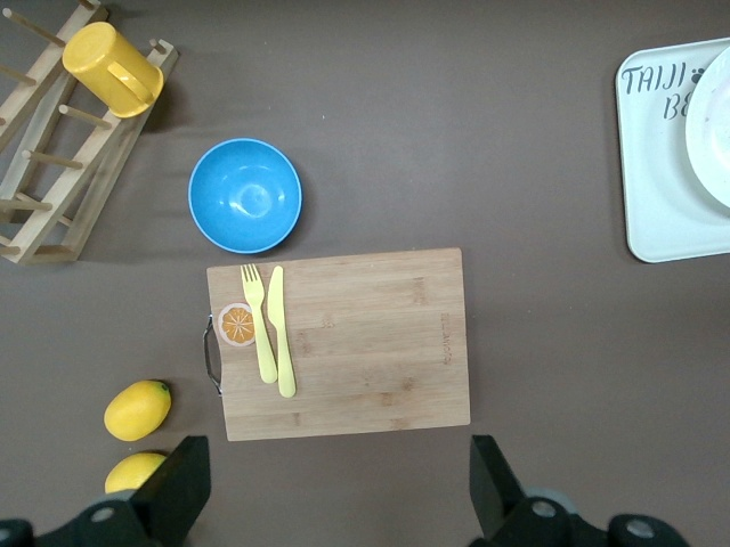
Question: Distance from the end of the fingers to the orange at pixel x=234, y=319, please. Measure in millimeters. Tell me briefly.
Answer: Around 437 millimeters to the orange at pixel x=234, y=319.

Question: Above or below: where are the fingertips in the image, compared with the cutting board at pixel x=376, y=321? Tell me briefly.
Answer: The fingertips appear below the cutting board at pixel x=376, y=321 in the image.

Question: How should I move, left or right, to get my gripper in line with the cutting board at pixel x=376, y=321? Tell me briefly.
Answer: Hmm, right.

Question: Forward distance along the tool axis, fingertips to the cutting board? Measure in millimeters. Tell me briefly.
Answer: 408 millimeters in the pointing direction.

